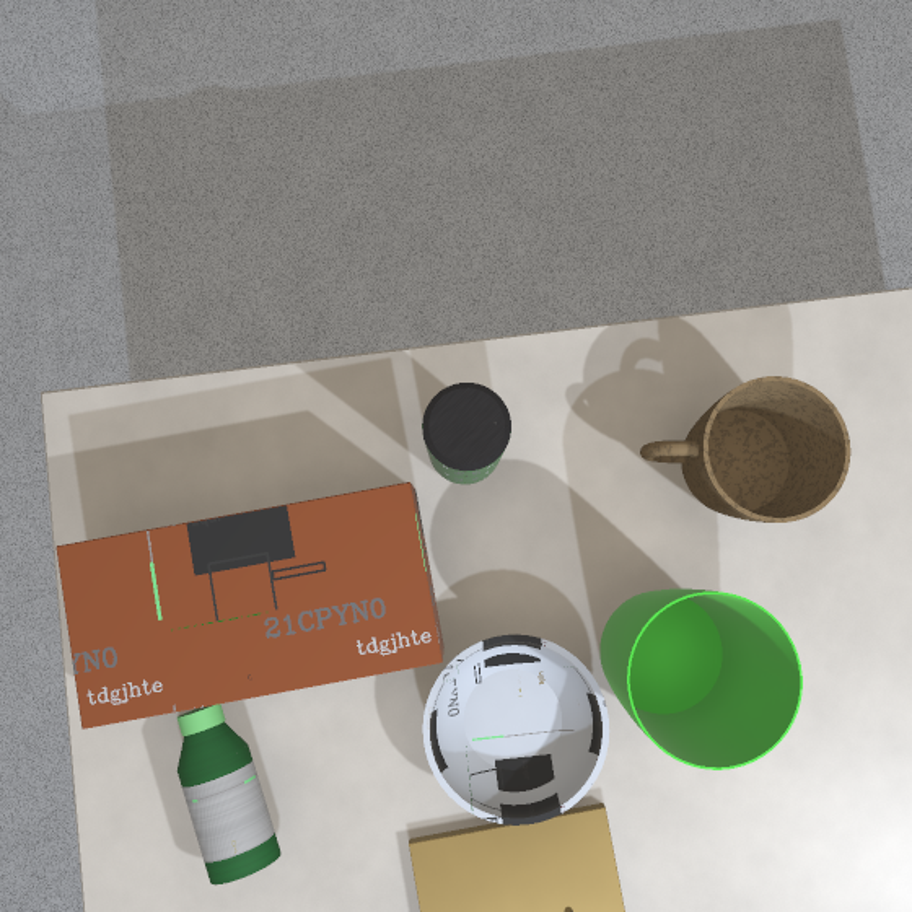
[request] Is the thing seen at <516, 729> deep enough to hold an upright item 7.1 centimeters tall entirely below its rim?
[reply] No
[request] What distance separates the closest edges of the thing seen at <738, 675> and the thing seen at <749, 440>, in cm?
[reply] About 5.3 centimeters
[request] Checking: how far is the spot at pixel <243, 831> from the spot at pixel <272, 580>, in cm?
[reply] About 17.3 centimeters
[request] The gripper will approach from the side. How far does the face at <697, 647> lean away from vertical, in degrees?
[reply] About 90 deg
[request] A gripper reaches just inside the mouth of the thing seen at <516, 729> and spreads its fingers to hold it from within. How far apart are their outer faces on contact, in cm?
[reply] About 11.5 centimeters
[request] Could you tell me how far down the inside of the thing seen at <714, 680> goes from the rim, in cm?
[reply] About 13.9 centimeters
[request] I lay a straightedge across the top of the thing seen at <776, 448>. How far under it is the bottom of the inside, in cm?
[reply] About 8.6 centimeters
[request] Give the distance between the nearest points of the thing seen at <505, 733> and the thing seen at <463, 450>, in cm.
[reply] About 10.6 centimeters
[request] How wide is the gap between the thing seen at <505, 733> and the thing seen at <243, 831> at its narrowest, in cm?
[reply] About 11.6 centimeters
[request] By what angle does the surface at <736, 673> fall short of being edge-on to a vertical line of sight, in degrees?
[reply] About 3 deg
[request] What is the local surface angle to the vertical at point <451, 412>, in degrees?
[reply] About 90 deg
